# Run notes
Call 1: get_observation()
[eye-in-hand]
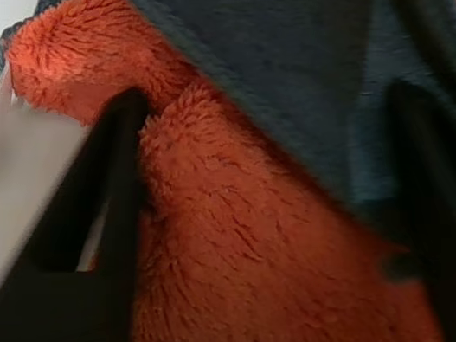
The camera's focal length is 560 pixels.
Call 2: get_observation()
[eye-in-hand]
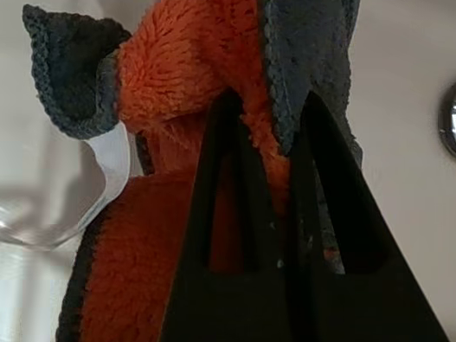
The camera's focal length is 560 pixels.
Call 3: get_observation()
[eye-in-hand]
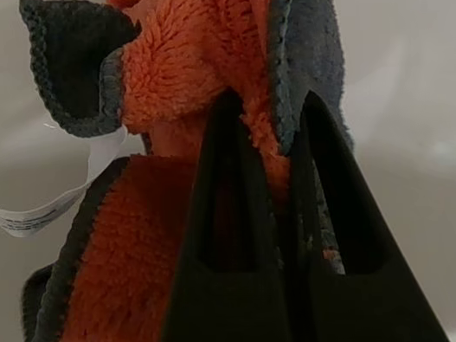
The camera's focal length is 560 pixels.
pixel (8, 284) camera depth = 265 millimeters
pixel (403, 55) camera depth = 293 millimeters
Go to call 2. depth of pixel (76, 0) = 284 millimeters
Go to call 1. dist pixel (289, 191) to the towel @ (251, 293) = 20 millimeters
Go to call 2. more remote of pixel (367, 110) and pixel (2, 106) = Pixel (367, 110)
